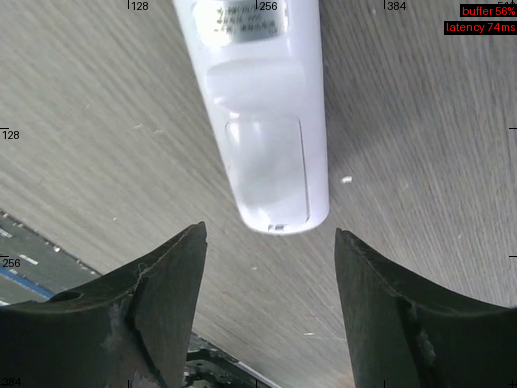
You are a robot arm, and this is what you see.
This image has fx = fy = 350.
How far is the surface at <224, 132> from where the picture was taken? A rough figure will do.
0.13 m

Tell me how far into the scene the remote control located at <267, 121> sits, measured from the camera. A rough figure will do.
0.13 m

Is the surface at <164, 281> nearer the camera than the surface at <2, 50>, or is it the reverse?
The surface at <164, 281>

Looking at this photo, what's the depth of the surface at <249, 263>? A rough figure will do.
0.23 m

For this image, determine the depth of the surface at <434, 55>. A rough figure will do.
0.12 m

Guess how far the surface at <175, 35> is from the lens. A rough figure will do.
0.13 m

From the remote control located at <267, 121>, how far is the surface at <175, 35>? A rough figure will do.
0.05 m

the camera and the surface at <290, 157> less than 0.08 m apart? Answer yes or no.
No

